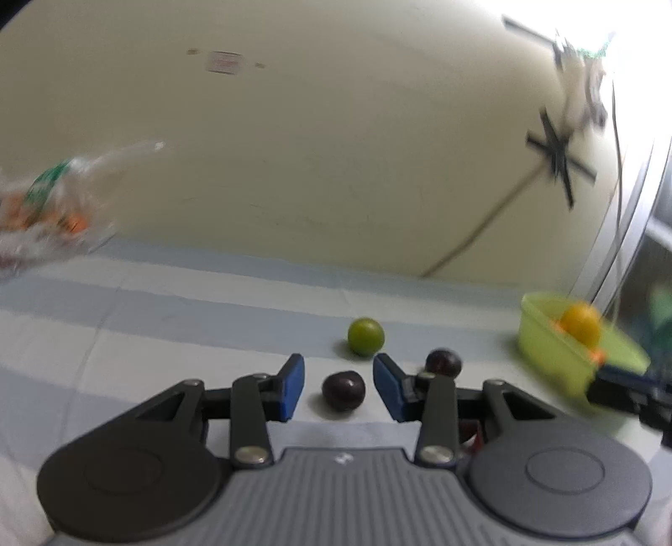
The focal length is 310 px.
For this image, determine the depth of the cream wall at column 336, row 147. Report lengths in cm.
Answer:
32.6 centimetres
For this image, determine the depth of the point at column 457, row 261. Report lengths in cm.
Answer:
44.7 centimetres
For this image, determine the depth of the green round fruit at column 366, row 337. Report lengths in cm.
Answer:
23.2 centimetres
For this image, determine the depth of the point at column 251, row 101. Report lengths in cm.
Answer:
27.6 centimetres
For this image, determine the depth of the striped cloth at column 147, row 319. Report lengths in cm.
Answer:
20.5 centimetres
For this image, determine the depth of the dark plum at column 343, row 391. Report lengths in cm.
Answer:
18.0 centimetres
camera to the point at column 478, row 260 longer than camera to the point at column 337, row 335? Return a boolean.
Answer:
True
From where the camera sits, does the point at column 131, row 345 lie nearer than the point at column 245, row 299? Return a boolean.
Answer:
True
